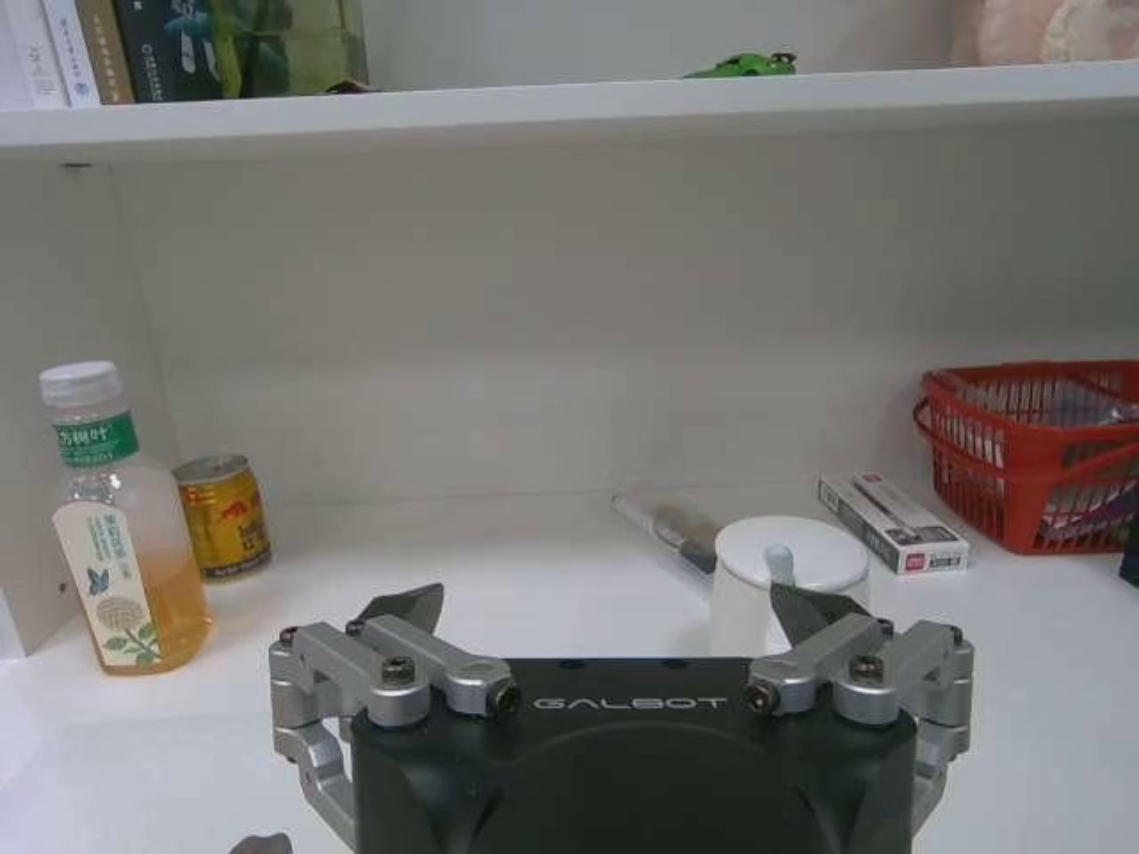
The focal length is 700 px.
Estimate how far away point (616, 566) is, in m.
0.575
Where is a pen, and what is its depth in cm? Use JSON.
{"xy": [659, 523], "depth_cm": 60.6}
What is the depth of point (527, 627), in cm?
50.4
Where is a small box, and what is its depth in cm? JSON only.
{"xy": [890, 520], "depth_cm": 58.1}
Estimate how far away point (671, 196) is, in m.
0.621
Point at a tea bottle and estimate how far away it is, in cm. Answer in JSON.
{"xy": [107, 536], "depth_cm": 42.7}
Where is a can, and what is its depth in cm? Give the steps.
Pixel: (223, 516)
Edges: (210, 456), (239, 574)
Apparent span = √((239 − 210)² + (574 − 456)²) = 122 px
True span ≈ 10.0 cm
Distance from the camera = focal length × true span ÷ apparent span = 700 × 10.0 ÷ 122 = 57.4 cm
